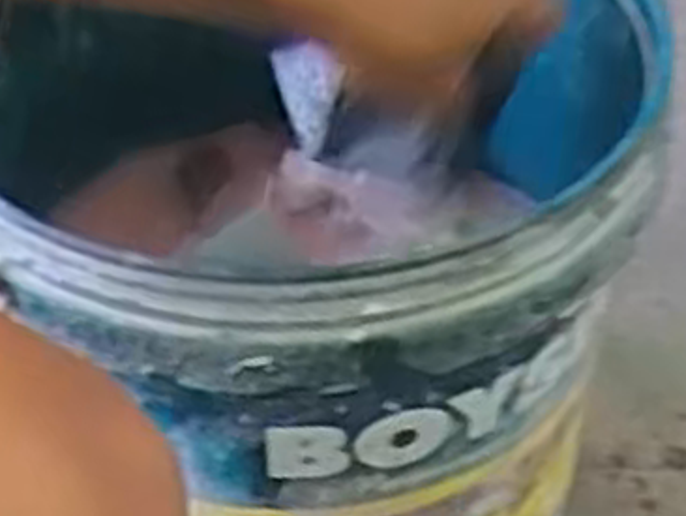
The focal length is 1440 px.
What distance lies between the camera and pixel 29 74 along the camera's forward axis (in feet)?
2.438

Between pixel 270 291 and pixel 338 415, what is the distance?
75mm

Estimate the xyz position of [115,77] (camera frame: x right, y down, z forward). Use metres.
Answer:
(-0.120, -0.095, 0.750)

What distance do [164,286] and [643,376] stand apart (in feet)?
1.508

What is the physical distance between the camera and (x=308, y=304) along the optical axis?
0.492m

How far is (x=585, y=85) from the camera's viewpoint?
684 mm

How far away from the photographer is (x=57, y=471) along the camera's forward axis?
0.298 metres

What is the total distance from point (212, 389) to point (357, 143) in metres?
0.193

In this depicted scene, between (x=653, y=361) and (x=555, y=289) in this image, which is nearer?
(x=555, y=289)

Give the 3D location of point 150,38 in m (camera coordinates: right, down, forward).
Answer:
(-0.098, -0.112, 0.730)

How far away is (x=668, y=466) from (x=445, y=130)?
0.293 meters

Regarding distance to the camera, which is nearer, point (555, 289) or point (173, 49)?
point (555, 289)

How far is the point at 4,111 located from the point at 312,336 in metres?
0.326

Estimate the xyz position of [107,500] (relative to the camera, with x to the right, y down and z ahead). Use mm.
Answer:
(-51, 52, 310)

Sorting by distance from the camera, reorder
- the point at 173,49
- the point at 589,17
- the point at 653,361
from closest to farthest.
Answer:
1. the point at 589,17
2. the point at 173,49
3. the point at 653,361

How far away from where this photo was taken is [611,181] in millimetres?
524

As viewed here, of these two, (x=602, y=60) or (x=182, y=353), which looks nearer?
(x=182, y=353)

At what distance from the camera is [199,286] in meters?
0.492

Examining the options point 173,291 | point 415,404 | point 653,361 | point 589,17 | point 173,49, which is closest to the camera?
point 173,291

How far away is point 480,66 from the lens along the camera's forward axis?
1.955 feet

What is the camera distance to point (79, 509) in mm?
302

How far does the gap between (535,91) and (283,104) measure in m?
0.138

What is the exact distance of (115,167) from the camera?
0.776 meters
